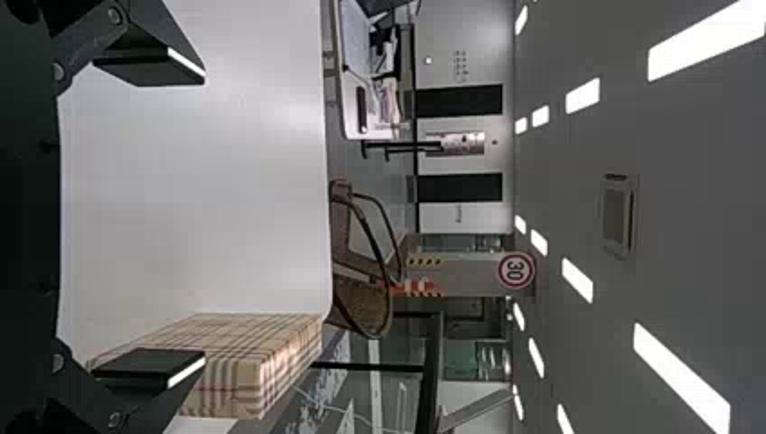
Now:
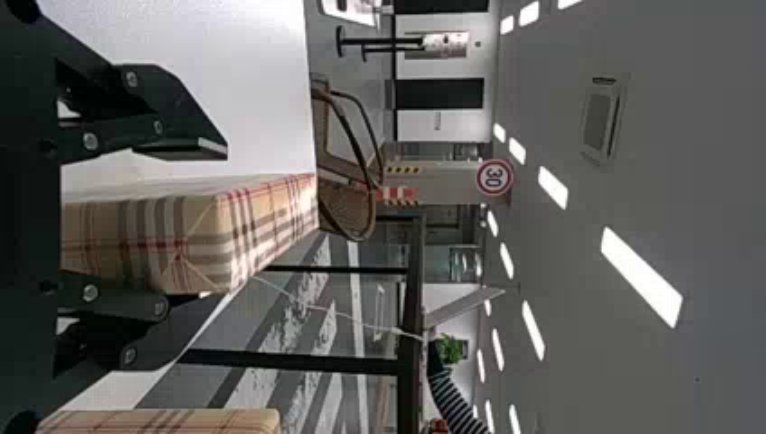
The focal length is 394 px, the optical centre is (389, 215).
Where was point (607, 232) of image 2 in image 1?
[639, 328]
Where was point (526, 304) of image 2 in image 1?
[561, 408]
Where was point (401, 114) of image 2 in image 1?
[423, 207]
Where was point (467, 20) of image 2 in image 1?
[482, 122]
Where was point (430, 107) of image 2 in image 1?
[451, 200]
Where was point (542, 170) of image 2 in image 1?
[566, 263]
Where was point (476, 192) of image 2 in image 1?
[498, 285]
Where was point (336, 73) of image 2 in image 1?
[360, 173]
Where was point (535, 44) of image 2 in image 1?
[548, 143]
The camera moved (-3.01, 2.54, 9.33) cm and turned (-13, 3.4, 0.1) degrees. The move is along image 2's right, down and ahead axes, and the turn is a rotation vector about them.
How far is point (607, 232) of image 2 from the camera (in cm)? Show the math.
Same point in image 1: (639, 328)
Lens distortion: small
With the camera's turn undone = (639, 328) rotated by (13, -3.4, -0.1) degrees = (599, 233)
Shift in x = 599 - 607 = -8 px, too small to triangulate
Depth by eye ~ 372.5 cm
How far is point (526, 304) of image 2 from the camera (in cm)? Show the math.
Same point in image 1: (561, 408)
Lens distortion: small
With the camera's turn undone = (561, 408) rotated by (13, -3.4, -0.1) degrees = (522, 303)
Shift in x = 522 - 526 = -4 px, too small to triangulate
Depth by eye ~ 673.4 cm
